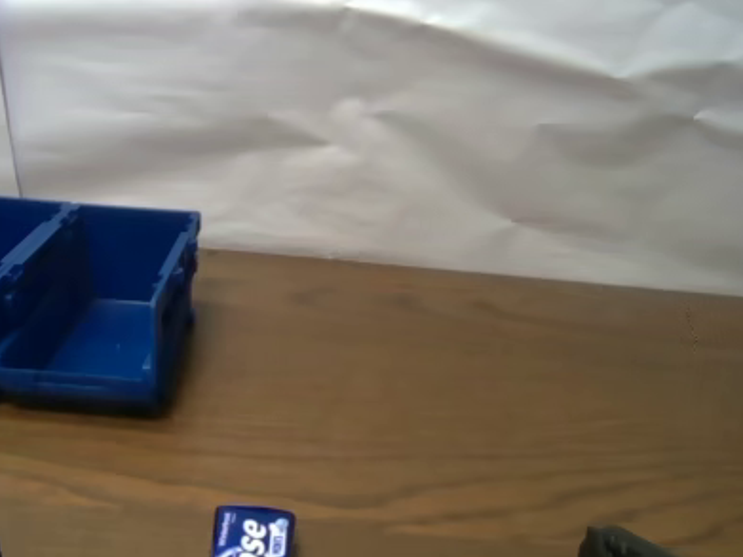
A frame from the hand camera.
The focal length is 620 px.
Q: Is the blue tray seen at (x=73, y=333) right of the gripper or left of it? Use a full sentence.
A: To center on the blue tray seen at (x=73, y=333), the arm must translate left.
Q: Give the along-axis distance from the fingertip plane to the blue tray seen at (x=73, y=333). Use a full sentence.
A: Moving straight along its axis, the tool tip reaches the level of the blue tray seen at (x=73, y=333) after 32.4 cm.
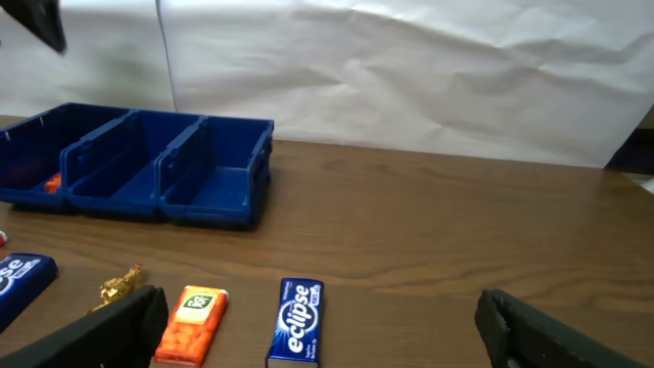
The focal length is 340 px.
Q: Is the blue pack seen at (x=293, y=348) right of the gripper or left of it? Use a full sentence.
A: To center on the blue pack seen at (x=293, y=348), the arm must translate left.
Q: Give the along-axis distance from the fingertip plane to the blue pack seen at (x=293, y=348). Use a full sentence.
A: Moving straight along its axis, the tool tip reaches the level of the blue pack seen at (x=293, y=348) after 8.5 cm.
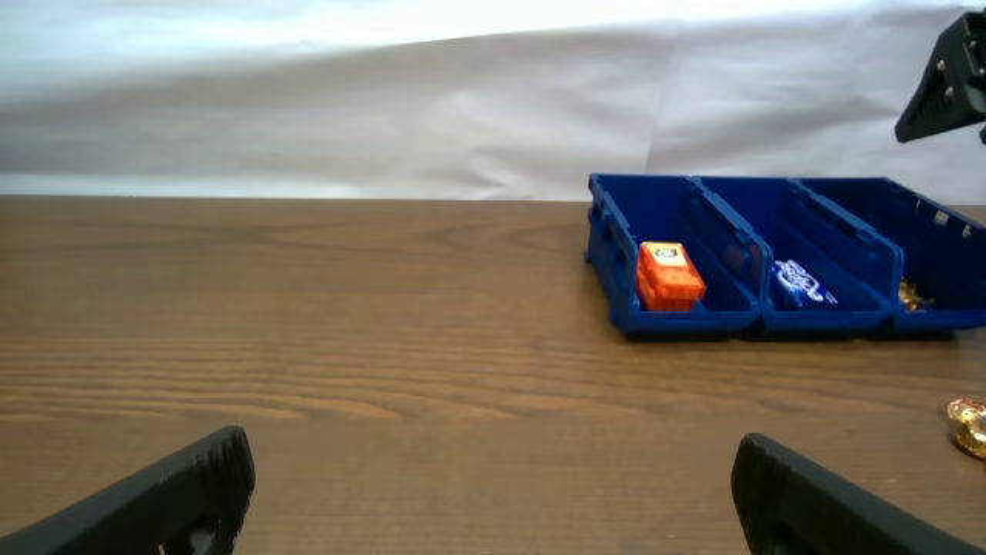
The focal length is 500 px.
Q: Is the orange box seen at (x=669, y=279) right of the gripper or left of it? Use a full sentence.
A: To center on the orange box, the arm must translate right.
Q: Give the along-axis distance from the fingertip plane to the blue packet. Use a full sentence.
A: Moving straight along its axis, the tool tip reaches the level of the blue packet after 28.9 cm.
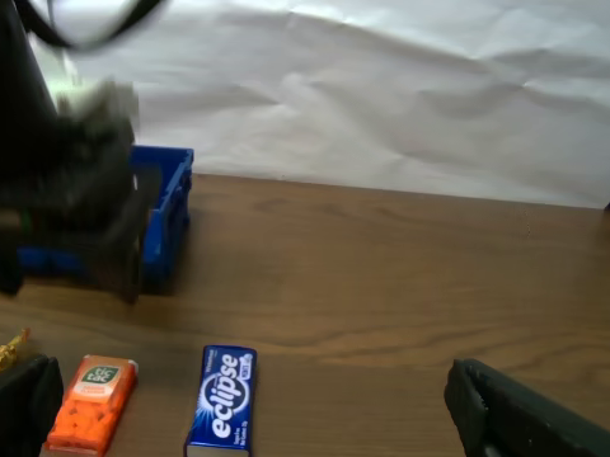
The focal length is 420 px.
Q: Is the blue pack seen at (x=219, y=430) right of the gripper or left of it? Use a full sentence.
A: To center on the blue pack seen at (x=219, y=430), the arm must translate left.
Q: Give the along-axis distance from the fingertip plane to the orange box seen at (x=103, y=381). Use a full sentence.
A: Moving straight along its axis, the tool tip reaches the level of the orange box seen at (x=103, y=381) after 11.6 cm.
